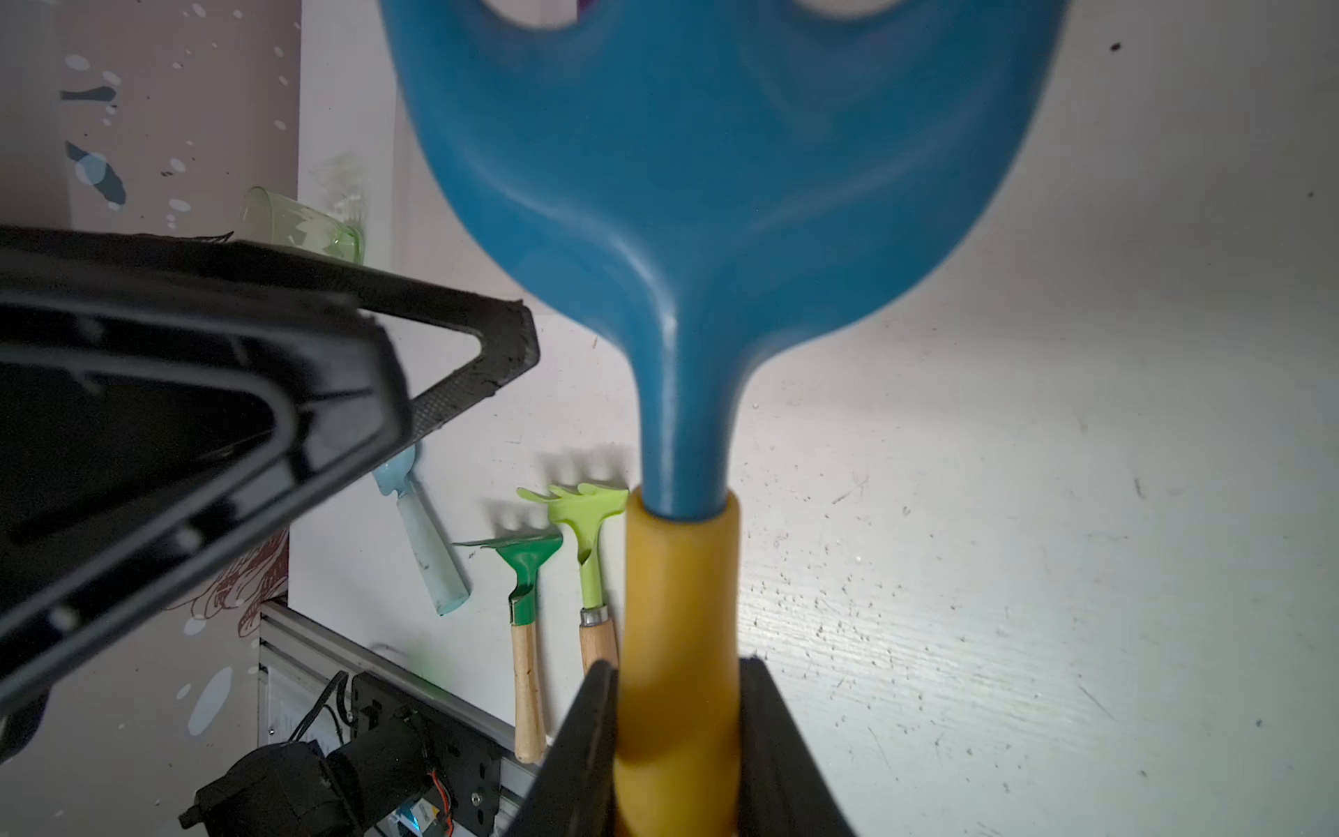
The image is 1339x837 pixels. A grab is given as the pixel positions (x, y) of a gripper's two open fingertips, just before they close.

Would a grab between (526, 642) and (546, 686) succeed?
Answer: No

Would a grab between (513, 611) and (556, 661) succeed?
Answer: Yes

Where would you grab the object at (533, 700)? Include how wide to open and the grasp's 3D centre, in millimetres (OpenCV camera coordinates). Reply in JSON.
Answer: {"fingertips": [[506, 647], [561, 596]], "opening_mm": 72, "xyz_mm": [-102, 146, 354]}

